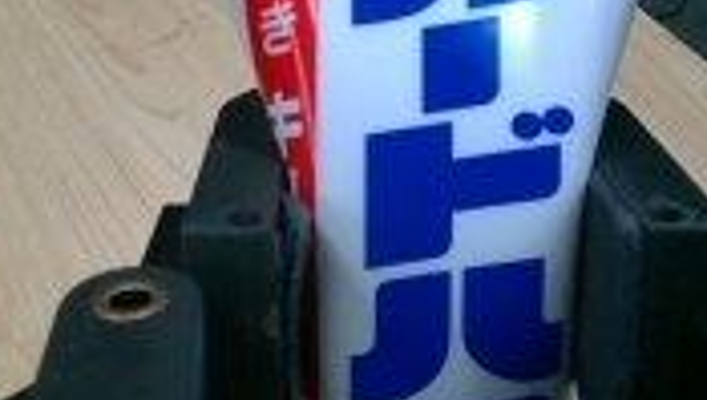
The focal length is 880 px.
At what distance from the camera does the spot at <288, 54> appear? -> 7.6 cm
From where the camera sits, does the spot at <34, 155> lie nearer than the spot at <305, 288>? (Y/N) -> N
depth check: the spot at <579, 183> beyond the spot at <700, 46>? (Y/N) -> N
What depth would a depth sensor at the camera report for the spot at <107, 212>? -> 35.3 cm
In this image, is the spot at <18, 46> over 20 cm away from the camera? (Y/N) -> Y
